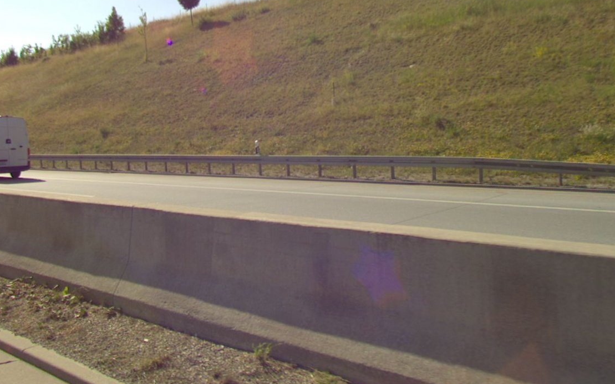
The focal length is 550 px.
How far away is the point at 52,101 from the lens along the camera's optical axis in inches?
1868

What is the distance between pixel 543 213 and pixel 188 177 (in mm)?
14942

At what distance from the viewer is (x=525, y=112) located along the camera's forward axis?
2018 centimetres

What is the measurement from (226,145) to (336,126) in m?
5.29

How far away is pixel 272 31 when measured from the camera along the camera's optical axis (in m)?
45.5

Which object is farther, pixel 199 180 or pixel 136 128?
pixel 136 128

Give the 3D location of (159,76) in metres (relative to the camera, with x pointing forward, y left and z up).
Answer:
(43.38, 12.00, 9.07)

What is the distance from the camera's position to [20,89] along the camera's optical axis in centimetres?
5814

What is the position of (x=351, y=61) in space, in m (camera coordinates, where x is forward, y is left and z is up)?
(31.67, -2.45, 7.25)

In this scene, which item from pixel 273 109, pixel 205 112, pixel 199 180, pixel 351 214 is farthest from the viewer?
pixel 205 112

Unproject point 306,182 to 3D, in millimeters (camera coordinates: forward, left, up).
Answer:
(18913, 73, 341)

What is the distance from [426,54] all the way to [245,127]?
10026mm

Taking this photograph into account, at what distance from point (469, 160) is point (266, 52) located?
2502 centimetres

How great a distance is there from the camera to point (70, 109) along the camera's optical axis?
43316 mm

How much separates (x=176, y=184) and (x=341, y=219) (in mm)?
10008

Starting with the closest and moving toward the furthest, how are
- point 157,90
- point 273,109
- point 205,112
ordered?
1. point 273,109
2. point 205,112
3. point 157,90

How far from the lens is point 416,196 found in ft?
43.3

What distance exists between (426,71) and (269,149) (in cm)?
829

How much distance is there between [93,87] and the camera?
157ft

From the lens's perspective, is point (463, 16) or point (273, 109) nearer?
point (273, 109)

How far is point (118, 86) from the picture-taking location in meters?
45.4

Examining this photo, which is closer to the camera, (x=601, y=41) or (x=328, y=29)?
(x=601, y=41)

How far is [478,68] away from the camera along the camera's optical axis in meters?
24.9
